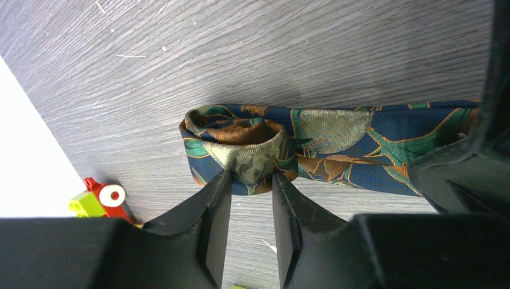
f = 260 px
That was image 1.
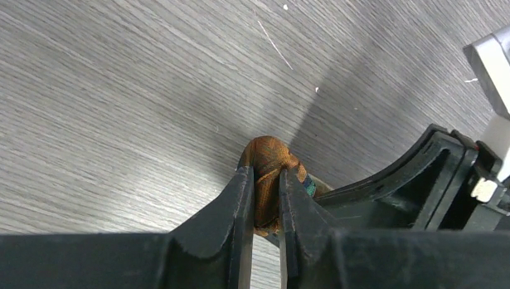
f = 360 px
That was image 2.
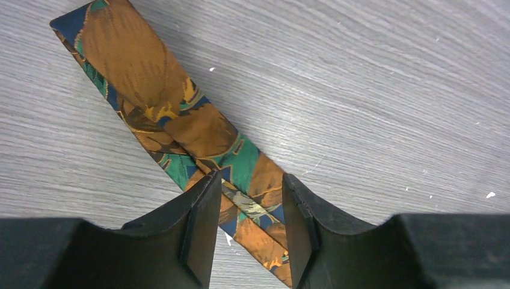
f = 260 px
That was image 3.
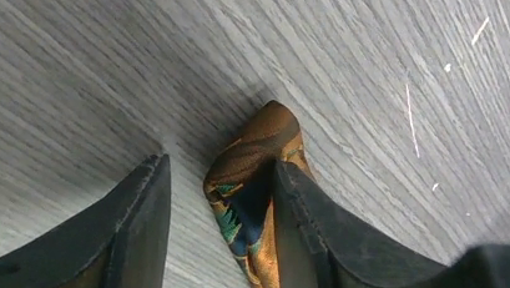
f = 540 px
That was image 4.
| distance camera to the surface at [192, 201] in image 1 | 97 millimetres |
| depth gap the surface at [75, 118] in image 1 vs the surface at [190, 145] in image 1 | 157 millimetres |
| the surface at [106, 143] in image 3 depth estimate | 158 millimetres |
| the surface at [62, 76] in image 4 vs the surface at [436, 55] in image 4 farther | the surface at [436, 55] in image 4 |
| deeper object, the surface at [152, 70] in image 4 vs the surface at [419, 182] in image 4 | the surface at [419, 182] in image 4 |
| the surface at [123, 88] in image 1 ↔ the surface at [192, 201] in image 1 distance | 182 millimetres |
